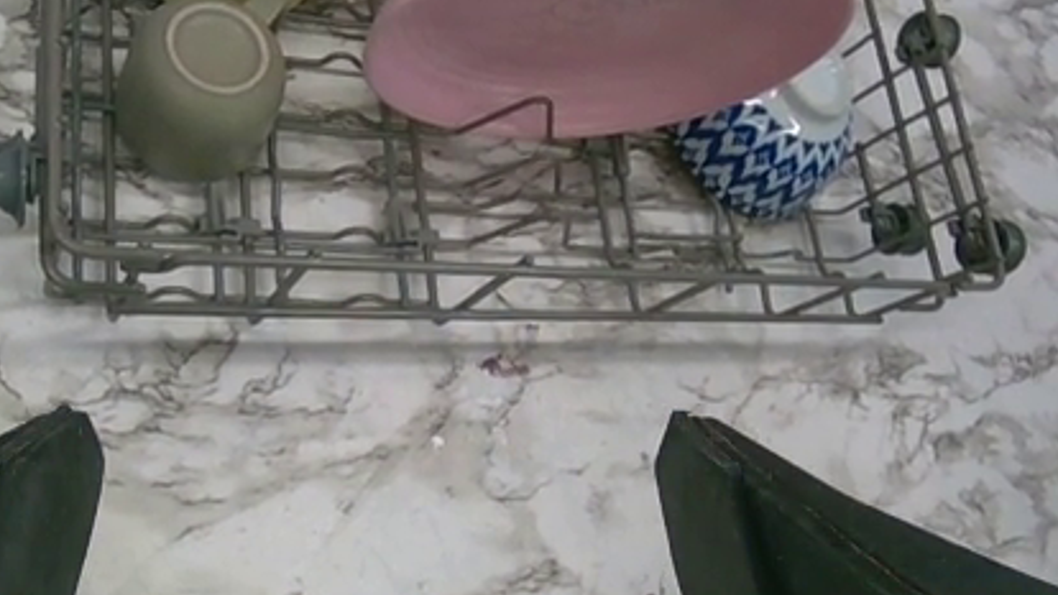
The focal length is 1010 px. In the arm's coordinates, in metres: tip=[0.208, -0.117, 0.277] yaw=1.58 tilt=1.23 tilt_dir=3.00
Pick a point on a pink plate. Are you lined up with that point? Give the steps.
Pink plate: at (650, 8)
Going straight down, the gripper lands at: (126, 570)
Offset right in the picture: about 0.172 m
Offset up in the picture: about 0.221 m
Picture right, in the arm's axes = (cos(yaw), sin(yaw)) = (cos(1.58), sin(1.58)) = (-0.009, 1.000)
Picture up, in the arm's axes = (-sin(yaw), cos(yaw)) = (-1.000, -0.009)
Move = offset right * picture right + offset up * picture up = 0.172 * (-0.009, 1.000) + 0.221 * (-1.000, -0.009) = (-0.223, 0.170) m
Goal = tip + move = (0.208, -0.117) + (-0.223, 0.170) = (-0.015, 0.053) m
Length of the move = sqrt((-0.223)^2 + 0.170^2) = 0.280 m
Lined up (within 0.02 m)? 0.280 >= 0.02, so no
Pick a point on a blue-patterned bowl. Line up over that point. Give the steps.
Blue-patterned bowl: at (762, 154)
Going straight down, the gripper lands at: (126, 570)
Offset right in the picture: about 0.293 m
Offset up in the picture: about 0.214 m
Picture right, in the arm's axes = (cos(yaw), sin(yaw)) = (cos(1.58), sin(1.58)) = (-0.009, 1.000)
Picture up, in the arm's axes = (-sin(yaw), cos(yaw)) = (-1.000, -0.009)
Move = offset right * picture right + offset up * picture up = 0.293 * (-0.009, 1.000) + 0.214 * (-1.000, -0.009) = (-0.217, 0.291) m
Goal = tip + move = (0.208, -0.117) + (-0.217, 0.291) = (-0.009, 0.174) m
Length of the move = sqrt((-0.217)^2 + 0.291^2) = 0.363 m
Lined up already (within 0.02 m)? 0.363 >= 0.02, so no
